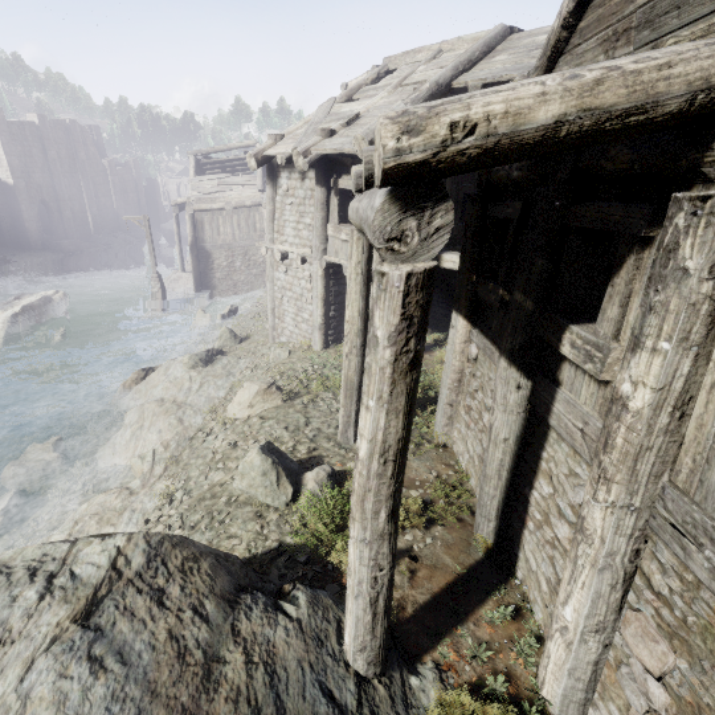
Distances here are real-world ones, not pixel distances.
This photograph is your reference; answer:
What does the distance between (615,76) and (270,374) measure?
10543 millimetres

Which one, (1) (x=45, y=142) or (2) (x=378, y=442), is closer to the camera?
(2) (x=378, y=442)

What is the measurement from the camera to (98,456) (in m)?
10.7

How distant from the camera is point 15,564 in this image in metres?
3.68

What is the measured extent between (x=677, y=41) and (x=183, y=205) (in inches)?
1349

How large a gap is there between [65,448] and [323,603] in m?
9.91

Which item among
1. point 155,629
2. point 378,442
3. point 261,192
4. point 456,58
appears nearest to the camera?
point 378,442

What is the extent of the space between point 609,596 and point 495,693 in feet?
5.63

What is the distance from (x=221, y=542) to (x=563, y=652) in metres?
4.60

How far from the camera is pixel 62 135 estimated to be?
1736 inches

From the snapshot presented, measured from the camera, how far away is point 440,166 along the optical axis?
8.52 ft

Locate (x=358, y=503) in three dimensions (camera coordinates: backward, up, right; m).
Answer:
(-3.54, -1.22, 0.00)

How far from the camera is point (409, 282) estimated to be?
9.13 feet

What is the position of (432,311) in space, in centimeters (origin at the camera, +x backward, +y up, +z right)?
(-1626, 174, 279)

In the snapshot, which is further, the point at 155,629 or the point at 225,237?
the point at 225,237

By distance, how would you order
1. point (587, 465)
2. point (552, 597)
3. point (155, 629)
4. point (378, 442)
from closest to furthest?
point (378, 442), point (155, 629), point (587, 465), point (552, 597)

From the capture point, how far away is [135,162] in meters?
55.6

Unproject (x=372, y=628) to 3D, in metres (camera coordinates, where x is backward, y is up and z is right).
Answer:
(-3.93, -2.49, 0.13)

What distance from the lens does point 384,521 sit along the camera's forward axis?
3.52m

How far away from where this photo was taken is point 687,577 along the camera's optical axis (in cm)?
308

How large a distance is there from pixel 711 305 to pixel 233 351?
1525cm

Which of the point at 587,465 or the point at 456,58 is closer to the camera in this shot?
the point at 587,465

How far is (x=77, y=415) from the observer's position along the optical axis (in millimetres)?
13305
